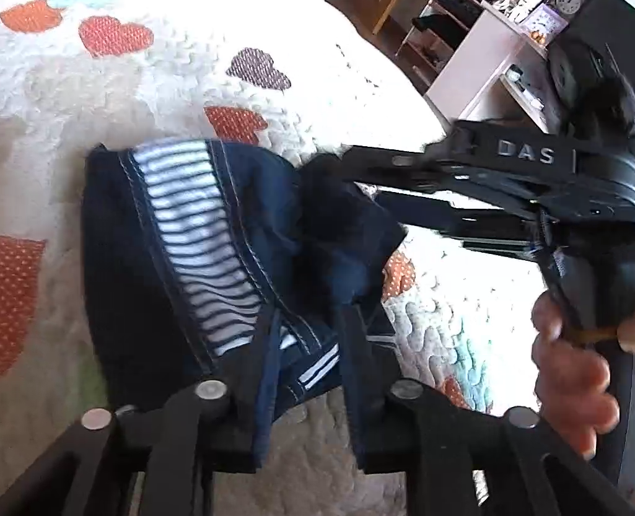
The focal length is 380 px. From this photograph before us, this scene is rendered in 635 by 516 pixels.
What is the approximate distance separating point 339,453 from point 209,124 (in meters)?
0.265

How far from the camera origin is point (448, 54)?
1.932 metres

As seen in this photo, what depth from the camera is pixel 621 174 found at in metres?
0.097

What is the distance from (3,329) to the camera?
14.5 cm

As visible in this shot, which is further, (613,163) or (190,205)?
(190,205)

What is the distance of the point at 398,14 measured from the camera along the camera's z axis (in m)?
2.201

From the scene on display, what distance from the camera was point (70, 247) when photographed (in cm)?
18.8

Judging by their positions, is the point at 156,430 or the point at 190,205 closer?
the point at 156,430

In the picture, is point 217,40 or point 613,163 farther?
point 217,40

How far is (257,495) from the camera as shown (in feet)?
0.547

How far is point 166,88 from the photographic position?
298mm

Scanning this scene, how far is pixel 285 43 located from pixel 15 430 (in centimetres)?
49.1

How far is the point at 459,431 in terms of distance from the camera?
0.068 m

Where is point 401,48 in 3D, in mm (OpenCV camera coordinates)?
(560, -1349, 2161)

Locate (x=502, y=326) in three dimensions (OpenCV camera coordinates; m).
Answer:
(0.168, 0.066, 0.317)

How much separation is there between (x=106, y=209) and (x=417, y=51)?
2.397m

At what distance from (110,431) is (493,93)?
6.005 feet

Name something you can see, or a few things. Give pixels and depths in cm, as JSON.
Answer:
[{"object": "pants", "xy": [188, 246], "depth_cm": 18.4}, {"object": "heart-patterned quilted bed", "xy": [2, 122], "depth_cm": 19.9}]
